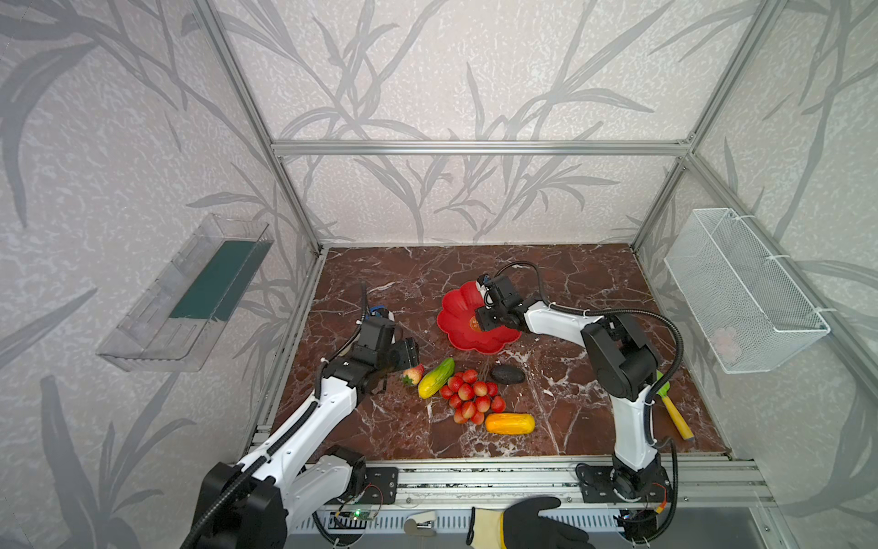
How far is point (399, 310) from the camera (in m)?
1.060
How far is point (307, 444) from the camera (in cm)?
47.6
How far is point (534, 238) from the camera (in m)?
1.267
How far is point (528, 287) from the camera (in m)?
1.127
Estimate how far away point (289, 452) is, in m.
0.447
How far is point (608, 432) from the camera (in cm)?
83.6
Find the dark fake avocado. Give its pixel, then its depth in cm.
(505, 374), 87.4 cm
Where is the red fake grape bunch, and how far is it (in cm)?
(468, 399), 83.1 cm
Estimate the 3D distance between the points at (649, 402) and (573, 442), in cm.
31.9
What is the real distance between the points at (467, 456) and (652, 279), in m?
0.882
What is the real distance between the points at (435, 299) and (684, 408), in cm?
74.9
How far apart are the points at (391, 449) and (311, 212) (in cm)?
80.0
